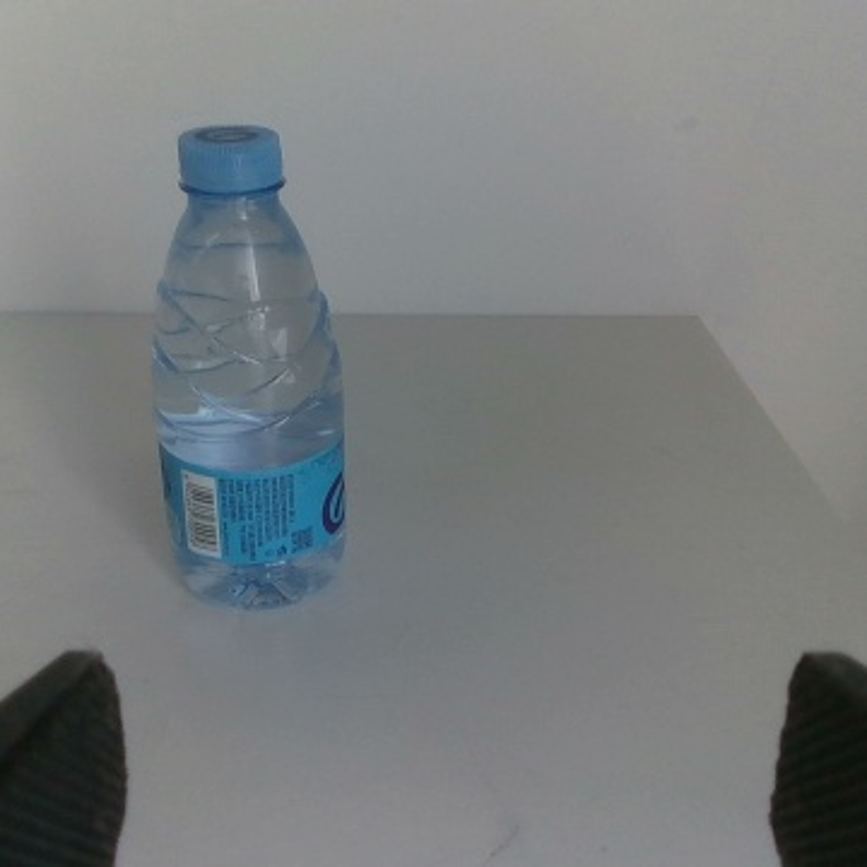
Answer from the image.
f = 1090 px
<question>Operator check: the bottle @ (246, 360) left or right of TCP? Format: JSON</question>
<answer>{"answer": "left"}</answer>
